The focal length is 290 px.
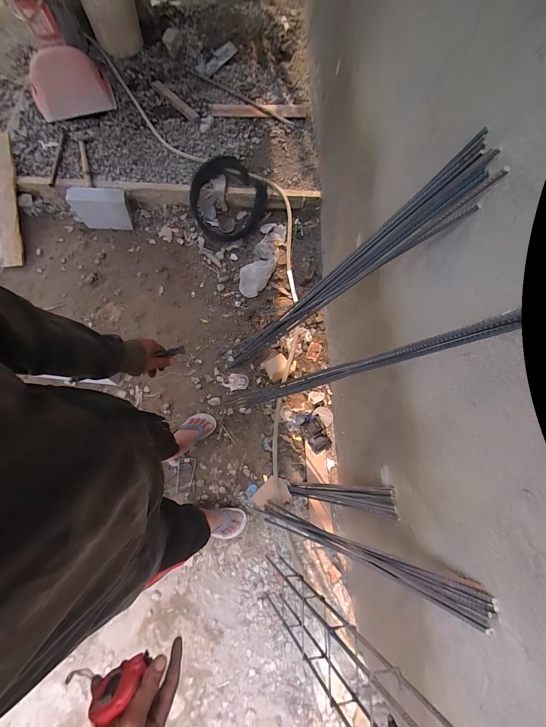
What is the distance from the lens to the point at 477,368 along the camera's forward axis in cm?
51.4

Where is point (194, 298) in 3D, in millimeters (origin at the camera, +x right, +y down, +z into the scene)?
(-424, -348, 1573)

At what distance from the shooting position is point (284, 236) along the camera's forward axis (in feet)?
5.532

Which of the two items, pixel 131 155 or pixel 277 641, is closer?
pixel 277 641

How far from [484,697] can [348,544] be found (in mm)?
335

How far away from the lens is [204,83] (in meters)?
2.054

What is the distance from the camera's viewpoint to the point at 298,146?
182.8cm

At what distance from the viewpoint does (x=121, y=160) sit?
1.648 metres

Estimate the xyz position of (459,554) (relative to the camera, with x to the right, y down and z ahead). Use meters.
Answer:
(0.361, 0.368, 0.565)

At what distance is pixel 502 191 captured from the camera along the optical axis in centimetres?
46.5

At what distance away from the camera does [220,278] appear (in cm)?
160.1

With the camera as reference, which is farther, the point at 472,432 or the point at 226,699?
the point at 226,699

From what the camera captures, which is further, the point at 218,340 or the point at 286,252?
the point at 286,252

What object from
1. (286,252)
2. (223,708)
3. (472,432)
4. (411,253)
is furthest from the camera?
(286,252)

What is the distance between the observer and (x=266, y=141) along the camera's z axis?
69.64 inches

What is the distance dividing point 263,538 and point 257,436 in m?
0.417

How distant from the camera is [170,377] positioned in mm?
1414

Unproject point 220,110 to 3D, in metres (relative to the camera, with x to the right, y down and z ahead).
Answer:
(-0.343, -1.663, 1.922)

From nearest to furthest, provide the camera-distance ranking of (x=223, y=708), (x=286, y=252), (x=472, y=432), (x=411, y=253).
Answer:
1. (x=472, y=432)
2. (x=411, y=253)
3. (x=223, y=708)
4. (x=286, y=252)

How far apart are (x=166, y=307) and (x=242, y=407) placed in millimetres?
667

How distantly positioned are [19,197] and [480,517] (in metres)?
2.332

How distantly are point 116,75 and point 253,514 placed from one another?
2.710m

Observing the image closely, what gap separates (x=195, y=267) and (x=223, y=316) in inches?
13.21
